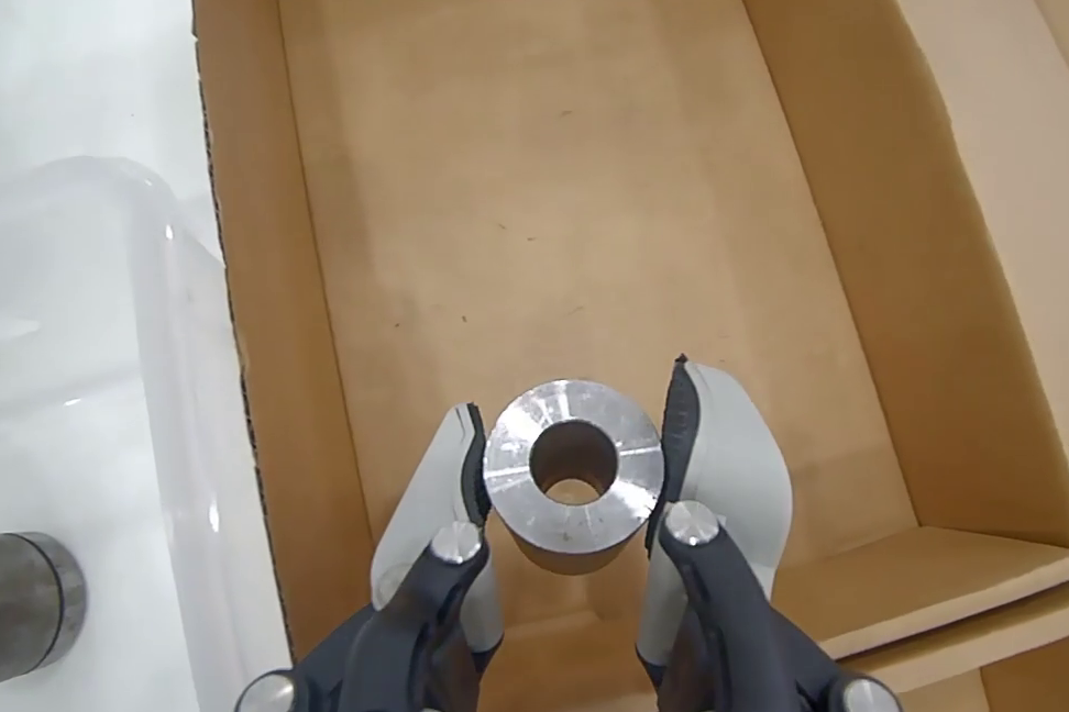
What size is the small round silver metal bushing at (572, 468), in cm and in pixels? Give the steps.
Real size ≈ 3.8 cm
Opposite edges: (510, 531), (637, 404)
Apparent size = √((637 − 510)² + (531 − 404)²) = 180 px
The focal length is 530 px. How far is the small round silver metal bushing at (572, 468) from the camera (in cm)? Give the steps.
Distance = focal length × real size / apparent size = 530 × 3.8 / 180 = 11.2 cm
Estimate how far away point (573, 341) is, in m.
0.202
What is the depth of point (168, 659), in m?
0.183
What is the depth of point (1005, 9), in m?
0.232
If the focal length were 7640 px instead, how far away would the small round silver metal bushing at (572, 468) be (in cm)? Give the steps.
Distance = focal length × real size / apparent size = 7640 × 3.8 / 180 = 161.3 cm
